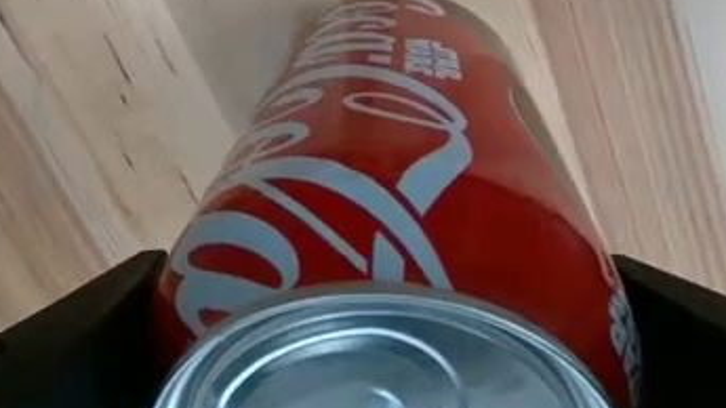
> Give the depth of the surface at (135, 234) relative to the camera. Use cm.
In this image, the depth of the surface at (135, 234) is roughly 21.0 centimeters.
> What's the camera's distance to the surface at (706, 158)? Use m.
The distance from the camera to the surface at (706, 158) is 0.186 meters.
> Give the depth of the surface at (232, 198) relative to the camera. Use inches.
Looking through the camera, the surface at (232, 198) is about 3.3 inches away.
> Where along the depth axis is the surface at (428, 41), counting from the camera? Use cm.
From where the picture was taken, the surface at (428, 41) is about 12.5 centimeters away.
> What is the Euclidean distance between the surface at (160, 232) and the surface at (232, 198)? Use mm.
The real-world distance between the surface at (160, 232) and the surface at (232, 198) is approximately 135 millimeters.
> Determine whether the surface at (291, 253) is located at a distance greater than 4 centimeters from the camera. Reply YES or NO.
YES
